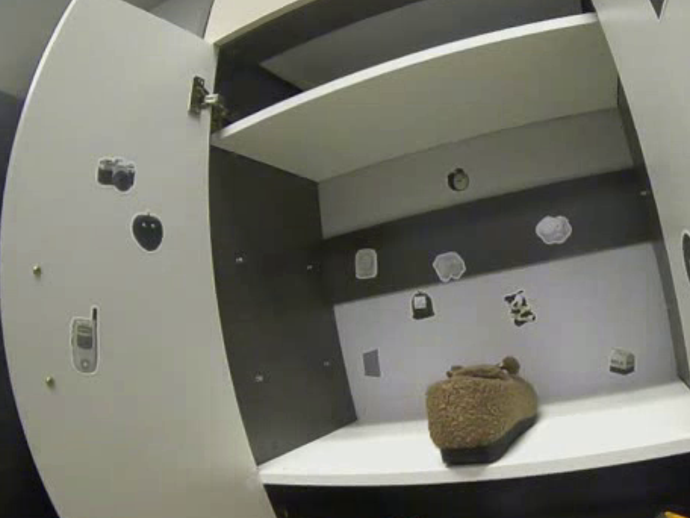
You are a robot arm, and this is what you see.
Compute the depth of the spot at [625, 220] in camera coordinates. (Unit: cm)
about 62.2 cm
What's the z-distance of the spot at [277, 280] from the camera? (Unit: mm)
about 723 mm
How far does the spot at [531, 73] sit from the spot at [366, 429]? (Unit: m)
about 0.623 m
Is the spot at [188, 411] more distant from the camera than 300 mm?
yes
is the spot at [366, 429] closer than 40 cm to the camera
no
